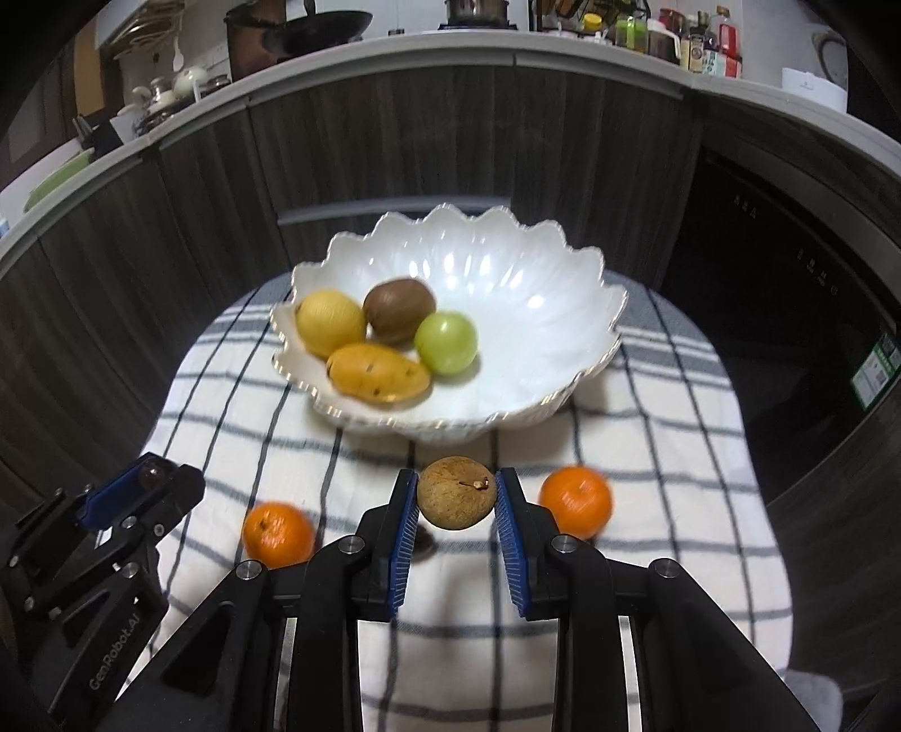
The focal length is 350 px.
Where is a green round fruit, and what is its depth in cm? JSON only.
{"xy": [445, 339], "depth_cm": 25.0}
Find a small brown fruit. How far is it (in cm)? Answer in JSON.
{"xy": [455, 491], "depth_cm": 10.5}
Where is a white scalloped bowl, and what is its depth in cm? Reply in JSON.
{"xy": [539, 303], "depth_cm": 32.4}
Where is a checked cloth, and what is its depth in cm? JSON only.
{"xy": [658, 423], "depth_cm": 24.8}
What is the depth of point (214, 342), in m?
0.336
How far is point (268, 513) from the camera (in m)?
0.176
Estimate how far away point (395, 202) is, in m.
0.712
